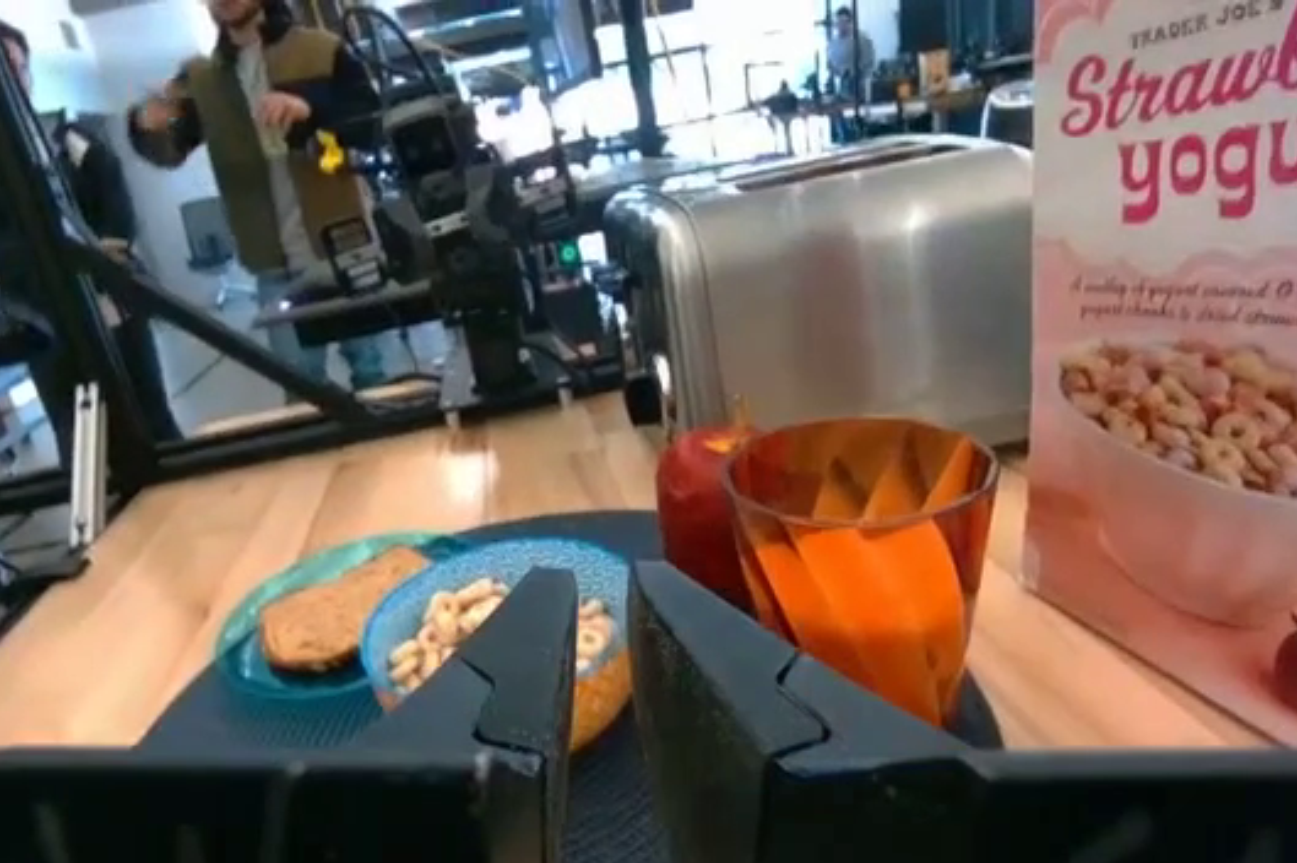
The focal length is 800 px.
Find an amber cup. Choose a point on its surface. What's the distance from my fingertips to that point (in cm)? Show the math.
Where the fingertips would meet: pixel (608, 580), depth ≈ 10.9 cm
Amber cup: pixel (864, 494), depth ≈ 31.3 cm
Ahead = object depth - fingertip depth = 31.3 - 10.9 = 20.4 cm
Right of the fingertips ≈ 12.1 cm
Down from the fingertips ≈ 0.1 cm
Distance = √(ahead² + right² + down²) = √(20.4² + 12.1² + 0.1²) = 23.7 cm
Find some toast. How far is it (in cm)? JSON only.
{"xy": [312, 621], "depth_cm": 44.9}
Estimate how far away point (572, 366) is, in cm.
76.2
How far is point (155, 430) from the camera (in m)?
0.775
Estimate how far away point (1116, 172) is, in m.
0.278
